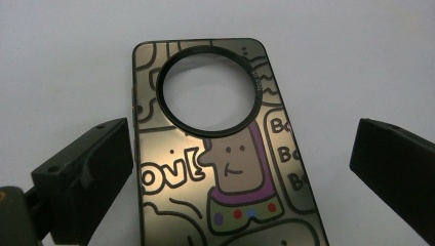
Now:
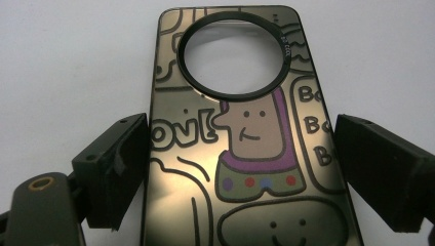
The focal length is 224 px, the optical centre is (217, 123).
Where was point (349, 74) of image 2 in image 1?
[312, 104]
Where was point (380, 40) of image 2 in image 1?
[338, 70]
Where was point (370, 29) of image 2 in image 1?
[331, 59]
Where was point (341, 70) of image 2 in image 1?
[305, 100]
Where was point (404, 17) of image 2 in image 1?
[358, 49]
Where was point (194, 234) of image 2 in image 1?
out of view
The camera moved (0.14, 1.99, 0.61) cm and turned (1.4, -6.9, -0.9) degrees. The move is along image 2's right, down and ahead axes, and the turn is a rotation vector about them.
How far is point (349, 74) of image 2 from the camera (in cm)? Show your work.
In image 1: (312, 104)
Lens distortion: small
Without the rotation = (312, 104) rotated by (-1.4, 6.9, 0.9) degrees = (346, 110)
Parallax in y = 110 - 74 = 36 px
Pixels from centre = 110 - 123 = -13 px
Depth = (focal length * move down - pixels from centre * move ahead) / parallax = (224 * 1.99 - (-13) * 0.61) / 36 = (445.76 - (-7.93)) / 36 = 453.69 / 36 = 12.6 cm
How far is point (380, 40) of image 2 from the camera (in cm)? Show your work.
In image 1: (338, 70)
Lens distortion: small
Without the rotation = (338, 70) rotated by (-1.4, 6.9, 0.9) degrees = (375, 74)
Parallax in y = 74 - 40 = 34 px
Pixels from centre = 74 - 123 = -49 px
Depth = (focal length * move down - pixels from centre * move ahead) / parallax = (224 * 1.99 - (-49) * 0.61) / 34 = (445.76 - (-29.89)) / 34 = 475.65 / 34 = 14.0 cm
